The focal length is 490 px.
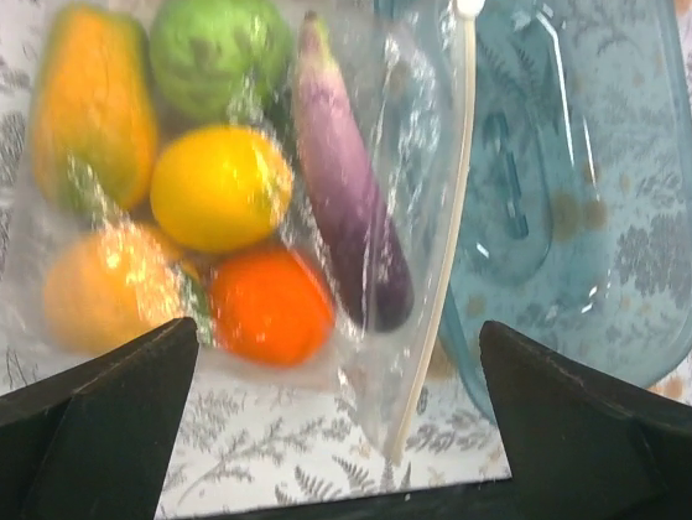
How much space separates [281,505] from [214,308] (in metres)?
0.180

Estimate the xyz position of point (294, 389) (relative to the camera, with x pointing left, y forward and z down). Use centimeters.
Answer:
(3.8, 34.8, 9.3)

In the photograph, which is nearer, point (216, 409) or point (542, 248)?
point (216, 409)

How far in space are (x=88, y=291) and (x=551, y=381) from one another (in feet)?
0.697

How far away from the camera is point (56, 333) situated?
0.792 feet

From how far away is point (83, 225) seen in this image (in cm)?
24.2

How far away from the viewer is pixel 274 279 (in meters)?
0.255

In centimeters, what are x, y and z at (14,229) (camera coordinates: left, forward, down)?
(19.4, 28.0, -1.8)

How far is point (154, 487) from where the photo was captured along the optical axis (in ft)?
0.380

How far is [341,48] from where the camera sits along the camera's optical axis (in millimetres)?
235

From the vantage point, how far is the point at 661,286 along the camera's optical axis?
0.493 metres

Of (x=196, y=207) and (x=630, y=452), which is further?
(x=196, y=207)

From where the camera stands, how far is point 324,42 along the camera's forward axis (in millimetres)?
233

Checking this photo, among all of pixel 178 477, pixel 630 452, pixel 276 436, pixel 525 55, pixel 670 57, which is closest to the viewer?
pixel 630 452

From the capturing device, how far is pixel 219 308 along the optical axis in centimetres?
25.6

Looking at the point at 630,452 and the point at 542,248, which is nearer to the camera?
the point at 630,452

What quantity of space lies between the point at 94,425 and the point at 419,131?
213 mm

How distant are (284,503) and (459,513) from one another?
16.1cm

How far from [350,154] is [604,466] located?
0.187 metres

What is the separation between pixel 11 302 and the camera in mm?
280

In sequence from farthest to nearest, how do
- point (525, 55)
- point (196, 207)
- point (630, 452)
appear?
point (525, 55) → point (196, 207) → point (630, 452)

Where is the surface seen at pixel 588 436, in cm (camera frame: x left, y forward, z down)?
(-4.3, 8.5, 3.1)

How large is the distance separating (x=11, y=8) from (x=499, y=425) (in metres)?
0.333
